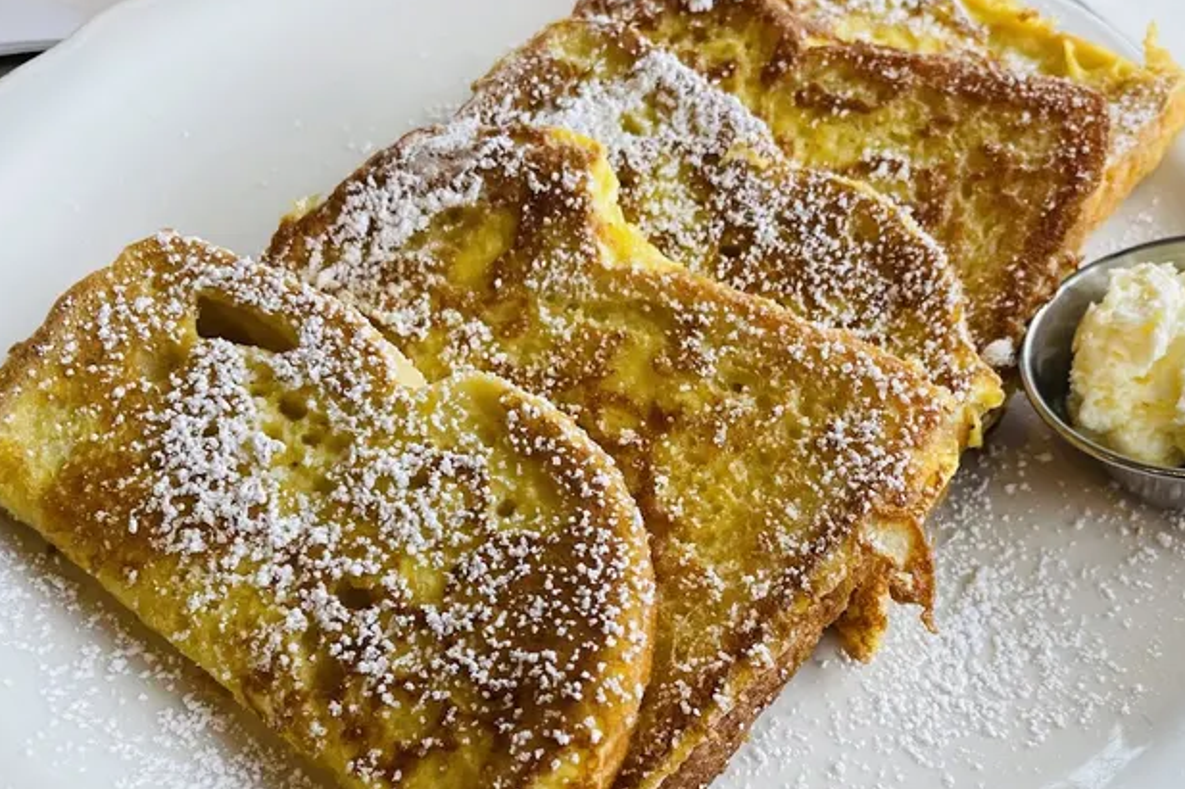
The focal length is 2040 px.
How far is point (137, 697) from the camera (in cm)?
31.7
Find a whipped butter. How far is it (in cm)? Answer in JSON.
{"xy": [1184, 361], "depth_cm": 32.9}
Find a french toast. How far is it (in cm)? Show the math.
Position in the image: (346, 557)
Endpoints: (64, 298), (605, 788)
Apparent size = sqrt((605 - 64)^2 + (788 - 298)^2) = 730 px
True size: about 11.3 cm
Distance = focal length * true size / apparent size = 2040 * 11.3 / 730 = 31.6 cm
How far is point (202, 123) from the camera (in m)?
0.397
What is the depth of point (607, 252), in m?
0.340
